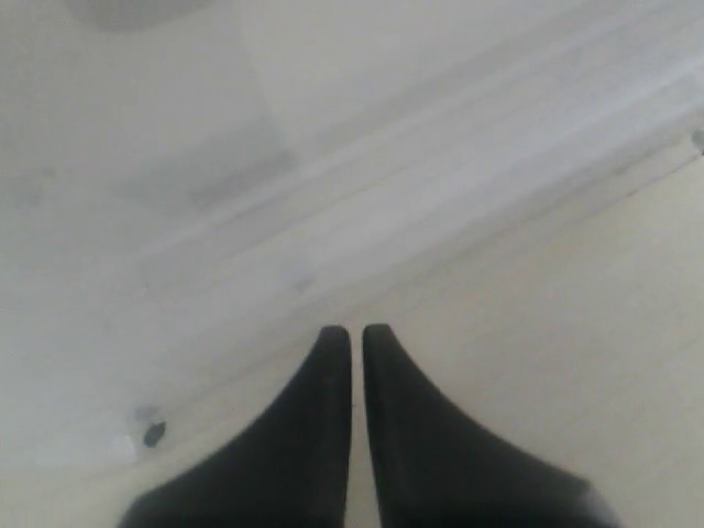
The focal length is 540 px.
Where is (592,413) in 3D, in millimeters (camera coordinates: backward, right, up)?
(-148, 66, -47)

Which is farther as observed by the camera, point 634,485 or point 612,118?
point 612,118

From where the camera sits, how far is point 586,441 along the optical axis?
14.5 cm

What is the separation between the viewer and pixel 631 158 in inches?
7.10

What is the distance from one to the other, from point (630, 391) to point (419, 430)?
102 mm

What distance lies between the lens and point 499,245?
0.166 meters

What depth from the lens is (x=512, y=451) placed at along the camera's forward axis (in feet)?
0.234

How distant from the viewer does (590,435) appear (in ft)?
0.479

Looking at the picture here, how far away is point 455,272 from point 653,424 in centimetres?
6.6

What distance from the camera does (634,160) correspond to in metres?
0.180

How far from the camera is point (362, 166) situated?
17.7 cm

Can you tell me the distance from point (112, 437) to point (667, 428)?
0.483 ft

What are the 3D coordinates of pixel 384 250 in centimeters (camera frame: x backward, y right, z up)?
(-16.6, 1.0, -0.3)

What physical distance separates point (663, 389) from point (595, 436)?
25 mm

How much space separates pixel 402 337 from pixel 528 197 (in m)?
0.062

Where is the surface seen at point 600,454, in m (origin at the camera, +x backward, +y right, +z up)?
(-0.144, 0.066, -0.057)

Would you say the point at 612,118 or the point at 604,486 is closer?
the point at 604,486

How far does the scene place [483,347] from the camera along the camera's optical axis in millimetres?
153

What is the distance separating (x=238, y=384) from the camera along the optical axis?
149 mm
